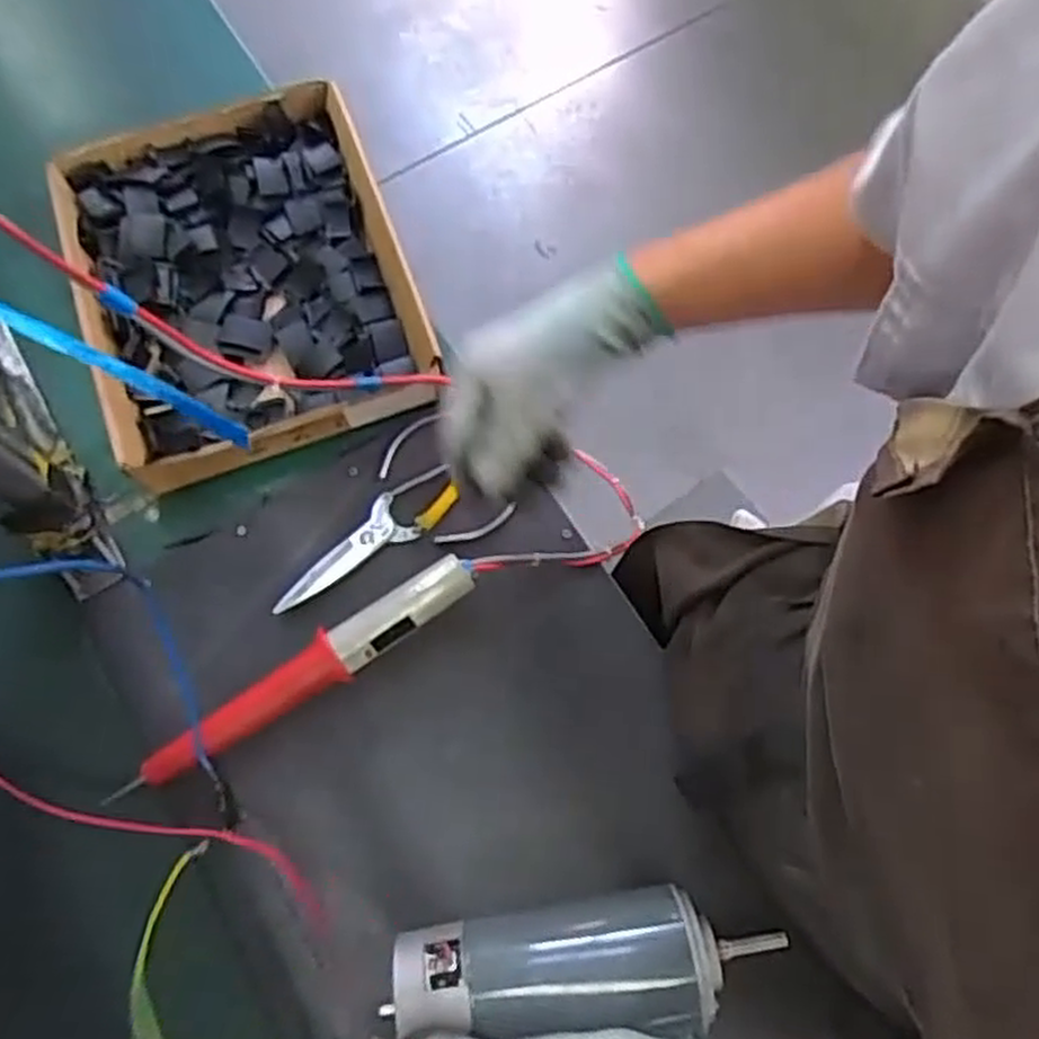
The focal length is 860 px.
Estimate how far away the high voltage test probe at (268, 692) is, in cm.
59.3
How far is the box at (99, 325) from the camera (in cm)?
68.9
